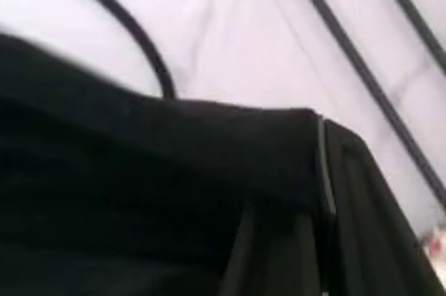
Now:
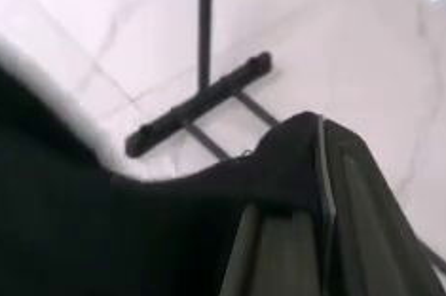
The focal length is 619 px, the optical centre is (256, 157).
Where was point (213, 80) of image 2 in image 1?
out of view
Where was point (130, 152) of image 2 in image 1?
out of view
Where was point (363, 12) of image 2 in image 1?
out of view
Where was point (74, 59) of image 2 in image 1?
out of view
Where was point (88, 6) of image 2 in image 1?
out of view
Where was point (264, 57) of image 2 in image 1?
out of view
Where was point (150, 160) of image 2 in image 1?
out of view
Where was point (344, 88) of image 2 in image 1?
out of view
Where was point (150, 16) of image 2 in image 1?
out of view
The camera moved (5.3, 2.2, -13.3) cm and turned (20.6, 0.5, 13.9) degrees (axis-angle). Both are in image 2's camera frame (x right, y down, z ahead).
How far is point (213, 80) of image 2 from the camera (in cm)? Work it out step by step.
Same point in image 1: out of view, so can't triangulate
Depth by eye ≈ 140.8 cm
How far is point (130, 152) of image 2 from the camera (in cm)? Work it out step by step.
Same point in image 1: out of view, so can't triangulate
Depth by eye ≈ 125.1 cm
